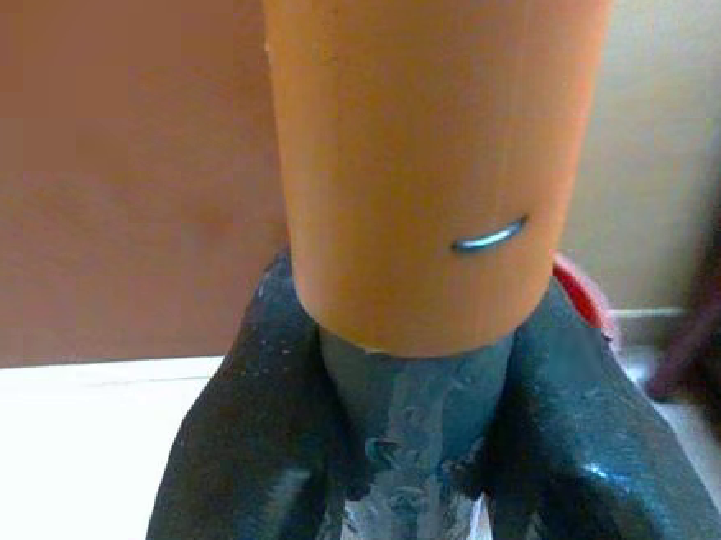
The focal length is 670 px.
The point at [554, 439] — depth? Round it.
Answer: 6 cm
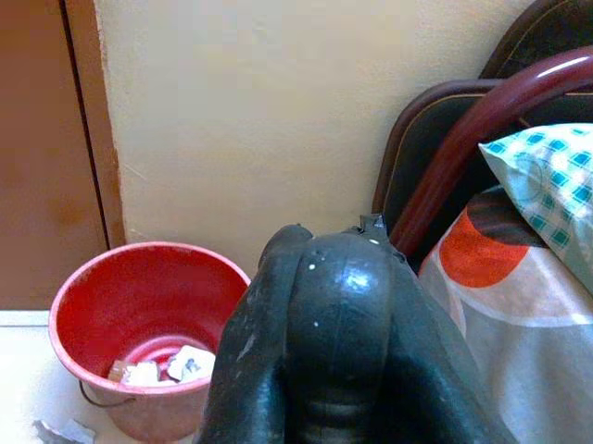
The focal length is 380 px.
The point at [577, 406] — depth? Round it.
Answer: 35 cm
